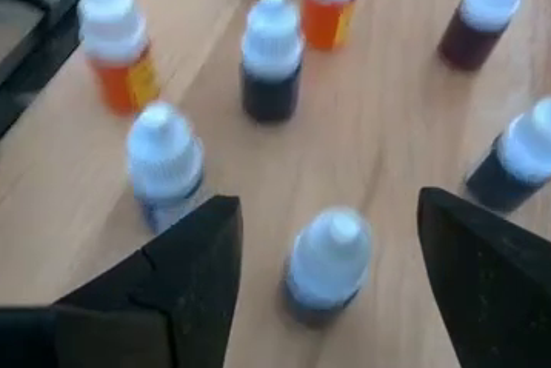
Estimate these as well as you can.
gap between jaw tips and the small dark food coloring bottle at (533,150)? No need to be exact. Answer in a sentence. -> Measured from the fingertips, the small dark food coloring bottle at (533,150) is 6 centimeters away.
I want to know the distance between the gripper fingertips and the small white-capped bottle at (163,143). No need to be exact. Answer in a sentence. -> The distance from the fingertips to the small white-capped bottle at (163,143) is 4 centimeters.
